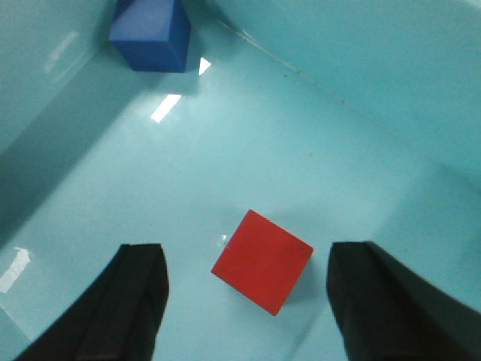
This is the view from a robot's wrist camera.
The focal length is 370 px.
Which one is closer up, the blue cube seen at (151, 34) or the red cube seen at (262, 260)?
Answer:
red cube
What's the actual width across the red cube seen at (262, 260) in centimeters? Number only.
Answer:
3.5
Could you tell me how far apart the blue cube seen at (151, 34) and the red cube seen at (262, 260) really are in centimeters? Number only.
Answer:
14.2
